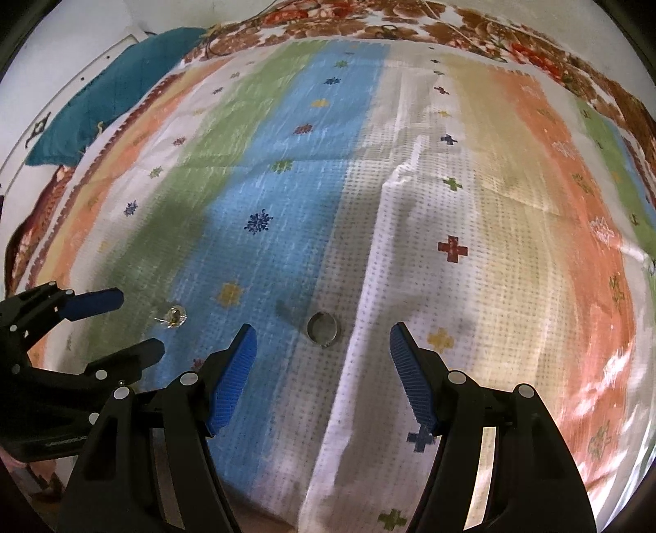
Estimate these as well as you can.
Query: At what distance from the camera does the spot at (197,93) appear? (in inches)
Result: approx. 12.9 in
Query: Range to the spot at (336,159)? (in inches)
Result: approx. 7.8 in
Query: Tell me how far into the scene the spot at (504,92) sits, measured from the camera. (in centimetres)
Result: approx. 23.4 cm
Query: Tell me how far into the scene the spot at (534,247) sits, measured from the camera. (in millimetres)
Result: approx. 139 mm
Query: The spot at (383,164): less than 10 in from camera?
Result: yes
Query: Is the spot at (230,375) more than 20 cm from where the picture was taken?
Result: no
